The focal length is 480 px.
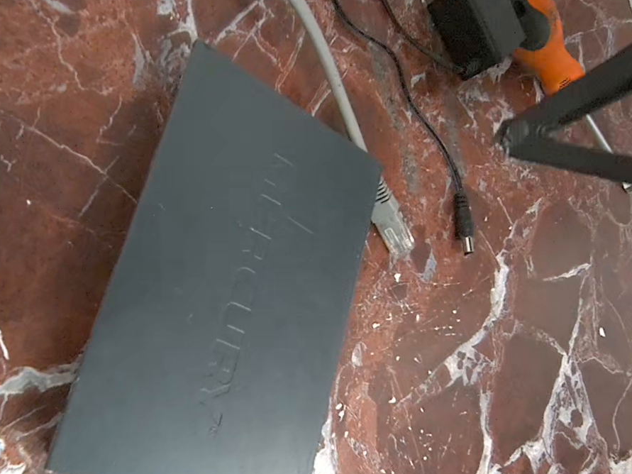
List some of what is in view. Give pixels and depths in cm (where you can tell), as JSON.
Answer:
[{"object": "clear plug", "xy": [394, 225]}, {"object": "switch", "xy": [225, 313], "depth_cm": 18.0}, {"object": "orange screwdriver", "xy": [545, 40], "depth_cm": 34.4}, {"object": "grey cable", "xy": [310, 17]}, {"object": "black adapter", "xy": [477, 20], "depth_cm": 30.7}, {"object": "barrel connector", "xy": [465, 236], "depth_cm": 30.7}]

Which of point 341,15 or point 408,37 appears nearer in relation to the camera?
point 341,15

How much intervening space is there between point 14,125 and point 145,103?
0.178ft

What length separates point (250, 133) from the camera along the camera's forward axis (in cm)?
20.0

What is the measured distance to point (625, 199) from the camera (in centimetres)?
43.1

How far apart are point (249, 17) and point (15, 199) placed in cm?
13.8

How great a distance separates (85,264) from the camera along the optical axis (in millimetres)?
174

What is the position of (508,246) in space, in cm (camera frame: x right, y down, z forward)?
(11.7, 0.8, 33.4)

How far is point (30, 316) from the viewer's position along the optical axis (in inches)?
6.25

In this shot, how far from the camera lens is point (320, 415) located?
19.8cm

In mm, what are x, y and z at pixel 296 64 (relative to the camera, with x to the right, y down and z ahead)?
(-13, -80, 253)

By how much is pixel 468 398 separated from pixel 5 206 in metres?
0.259

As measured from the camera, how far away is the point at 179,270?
0.172 metres

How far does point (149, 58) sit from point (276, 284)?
106 mm

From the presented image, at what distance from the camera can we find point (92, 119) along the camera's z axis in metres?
0.185

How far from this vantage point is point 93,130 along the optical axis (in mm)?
185

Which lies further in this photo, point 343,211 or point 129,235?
point 343,211

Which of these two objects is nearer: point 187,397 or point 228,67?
point 187,397
